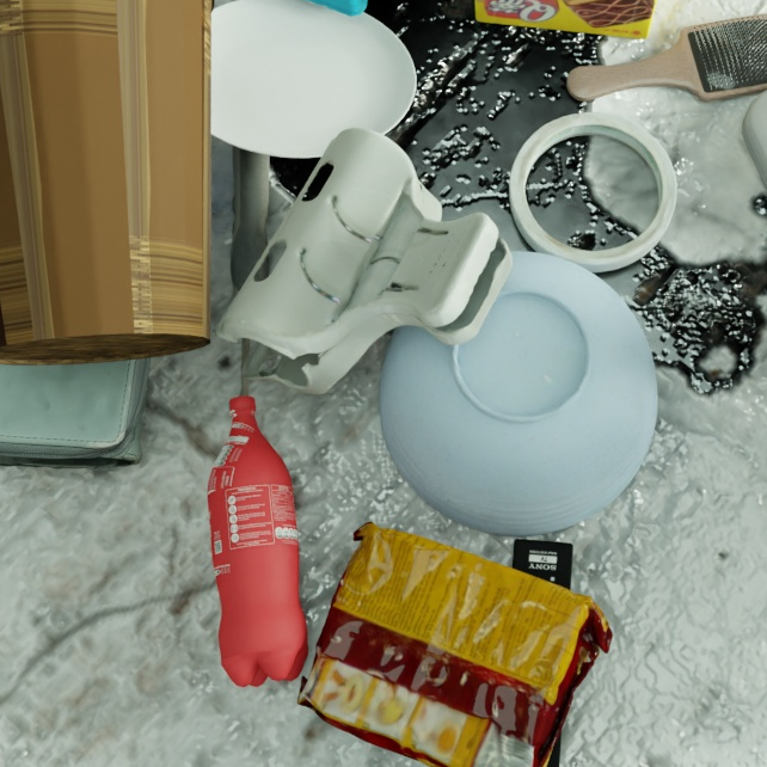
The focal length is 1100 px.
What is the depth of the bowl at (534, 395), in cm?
54.8
